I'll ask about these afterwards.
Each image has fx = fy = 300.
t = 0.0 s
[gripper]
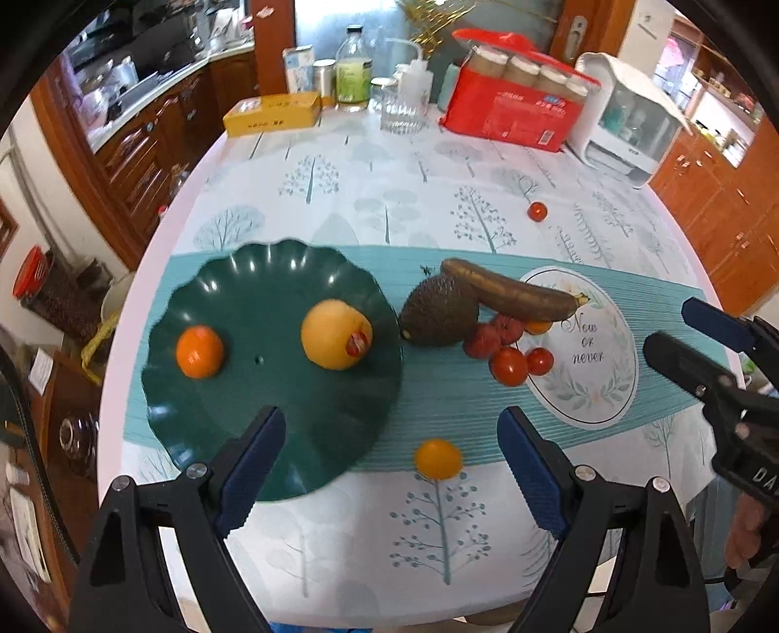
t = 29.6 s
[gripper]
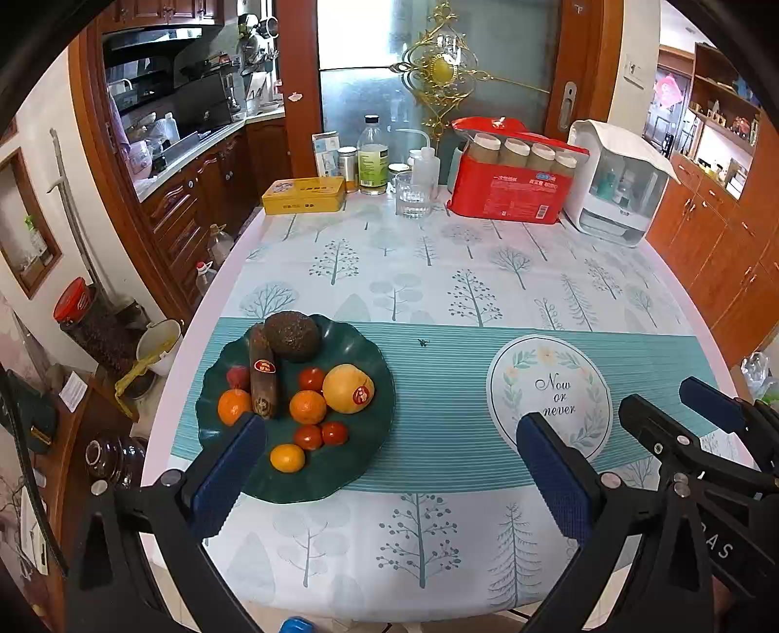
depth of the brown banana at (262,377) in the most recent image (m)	0.317
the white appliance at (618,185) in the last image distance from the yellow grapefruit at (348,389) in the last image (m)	0.763
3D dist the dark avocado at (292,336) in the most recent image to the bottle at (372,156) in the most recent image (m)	0.487
